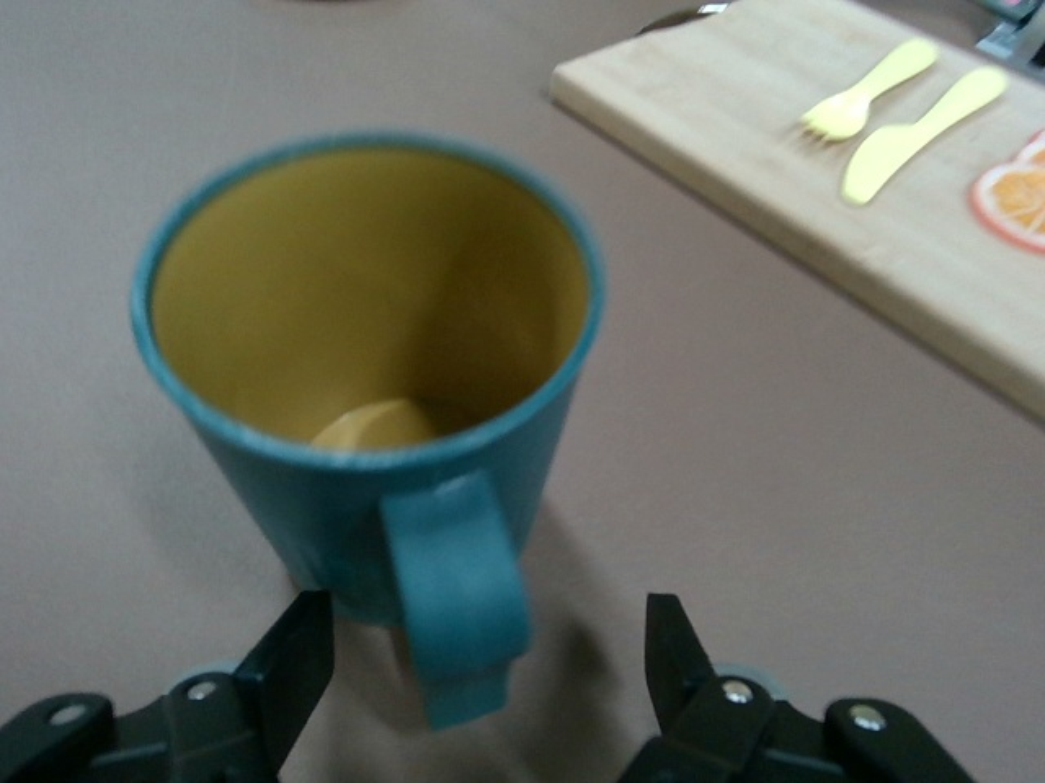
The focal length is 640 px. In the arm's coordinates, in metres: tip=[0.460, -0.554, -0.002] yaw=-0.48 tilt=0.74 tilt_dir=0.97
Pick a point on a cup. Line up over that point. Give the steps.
Cup: at (364, 310)
Spot straight below the gripper: (487, 637)
Error right in the image ≈ -0.036 m
Error up in the image ≈ 0.070 m
Image right, in the arm's axes = (cos(yaw), sin(yaw)) = (cos(-0.48), sin(-0.48)) = (0.887, -0.462)
Image up, in the arm's axes = (-sin(yaw), cos(yaw)) = (0.462, 0.887)
Move = error right × image right + error up × image up = -0.036 × (0.887, -0.462) + 0.070 × (0.462, 0.887) = (0.000, 0.079) m
Goal = tip + move = (0.460, -0.554) + (0.000, 0.079) = (0.460, -0.475) m
Distance to move = √(0.000² + 0.079²) = 0.079 m
Lined up already (within 0.02 m)? 0.079 ≥ 0.02, so no
